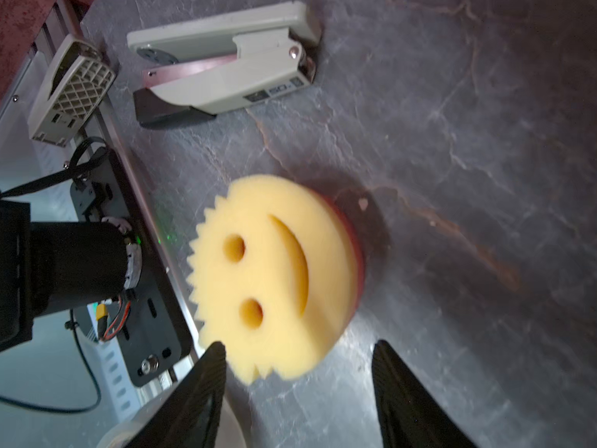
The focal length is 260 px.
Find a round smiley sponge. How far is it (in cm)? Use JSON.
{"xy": [275, 262], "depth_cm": 13.4}
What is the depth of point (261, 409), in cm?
17.9
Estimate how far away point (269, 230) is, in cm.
13.6
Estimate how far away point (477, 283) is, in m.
0.131
